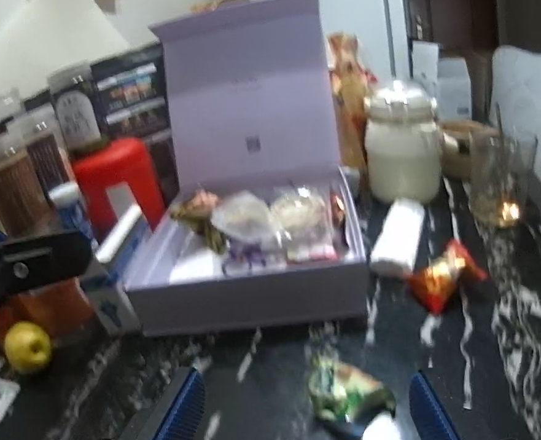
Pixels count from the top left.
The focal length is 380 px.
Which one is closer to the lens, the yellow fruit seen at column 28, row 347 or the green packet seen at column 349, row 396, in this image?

the green packet

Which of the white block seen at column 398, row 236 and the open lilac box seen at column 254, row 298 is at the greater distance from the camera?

the white block

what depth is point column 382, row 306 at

approx. 32.7 cm

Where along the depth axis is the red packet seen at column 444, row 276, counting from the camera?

approx. 30.3 cm

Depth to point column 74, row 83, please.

approx. 38.7 cm

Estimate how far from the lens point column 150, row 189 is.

approx. 45.8 cm

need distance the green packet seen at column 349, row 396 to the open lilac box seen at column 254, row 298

approx. 12.7 cm

